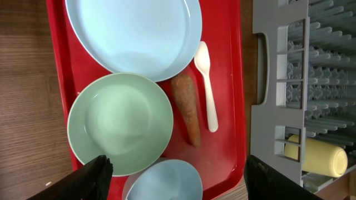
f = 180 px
Q1. Check whether the green bowl near (120, 127) sits less than 400 mm away from the jaw tips. (yes/no)
A1. Yes.

Q2. Check whether the pale blue plate near (133, 33) sits less than 100 mm away from the jaw tips. (yes/no)
A2. No.

